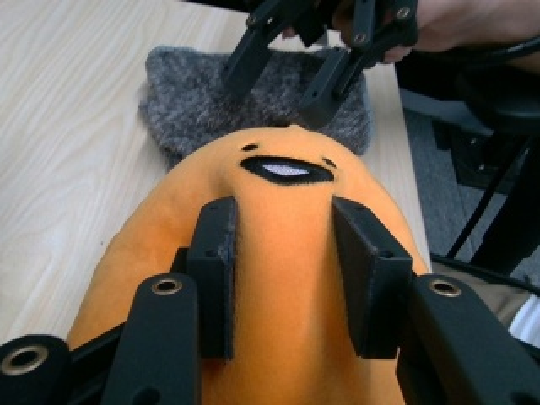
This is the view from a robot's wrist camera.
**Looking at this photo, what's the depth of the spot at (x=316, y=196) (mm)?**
107 mm

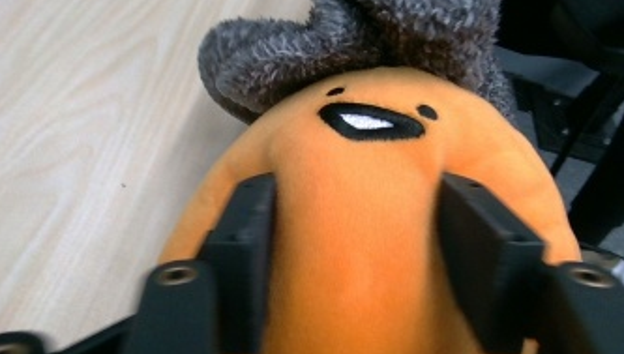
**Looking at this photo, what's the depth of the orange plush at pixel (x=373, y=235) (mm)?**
84 mm

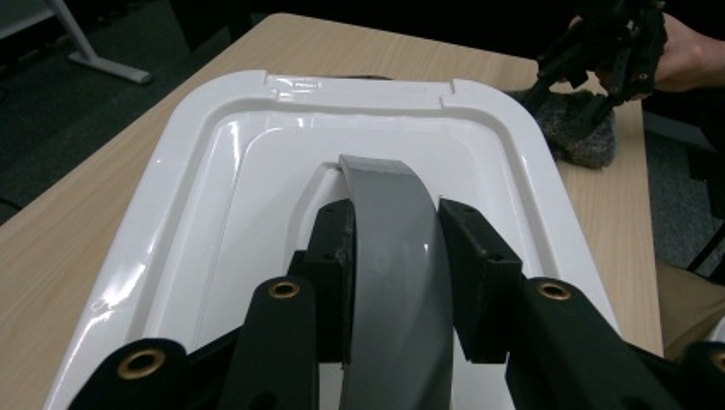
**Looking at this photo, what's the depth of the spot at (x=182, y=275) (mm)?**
120 mm

